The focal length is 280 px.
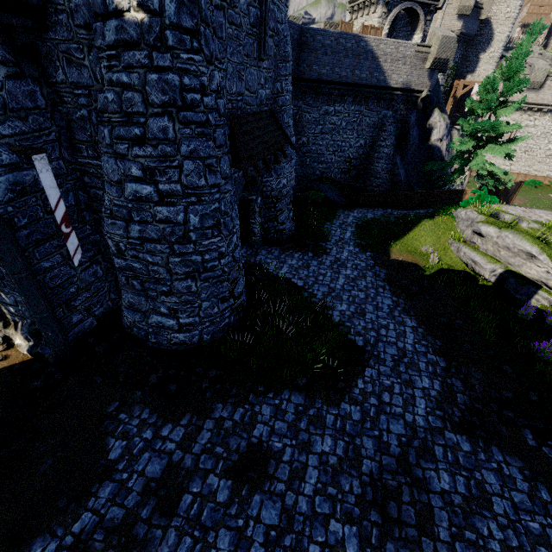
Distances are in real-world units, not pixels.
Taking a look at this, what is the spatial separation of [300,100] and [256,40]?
10906 mm

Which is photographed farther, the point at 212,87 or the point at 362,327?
the point at 362,327

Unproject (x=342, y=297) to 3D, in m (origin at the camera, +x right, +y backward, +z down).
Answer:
(2.91, -12.01, 0.92)

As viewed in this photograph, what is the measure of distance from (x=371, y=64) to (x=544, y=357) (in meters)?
19.8

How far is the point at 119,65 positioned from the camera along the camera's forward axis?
5879 millimetres

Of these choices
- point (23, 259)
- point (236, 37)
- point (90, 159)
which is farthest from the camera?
point (236, 37)

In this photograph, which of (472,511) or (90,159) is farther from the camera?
(90,159)

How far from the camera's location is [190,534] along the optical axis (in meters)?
5.48

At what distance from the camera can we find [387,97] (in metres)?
20.8

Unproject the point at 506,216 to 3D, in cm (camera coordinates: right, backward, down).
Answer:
(1194, -1429, -310)

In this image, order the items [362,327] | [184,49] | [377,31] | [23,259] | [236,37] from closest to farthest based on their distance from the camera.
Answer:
[184,49]
[23,259]
[236,37]
[362,327]
[377,31]

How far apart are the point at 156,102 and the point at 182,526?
350 inches

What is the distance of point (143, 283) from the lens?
28.0 feet

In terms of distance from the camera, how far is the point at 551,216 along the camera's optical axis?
655 inches

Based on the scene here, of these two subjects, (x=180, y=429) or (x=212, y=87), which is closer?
(x=212, y=87)

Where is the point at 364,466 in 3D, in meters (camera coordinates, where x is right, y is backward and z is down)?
(2.15, -6.71, 4.62)

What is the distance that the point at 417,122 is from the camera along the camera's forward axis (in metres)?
22.2

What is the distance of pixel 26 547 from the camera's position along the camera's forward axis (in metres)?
5.20

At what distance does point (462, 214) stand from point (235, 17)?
1470cm

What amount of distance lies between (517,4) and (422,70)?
26.6 metres

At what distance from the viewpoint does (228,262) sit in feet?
28.4

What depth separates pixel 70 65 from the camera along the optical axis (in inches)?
251

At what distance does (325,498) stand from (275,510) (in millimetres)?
1133
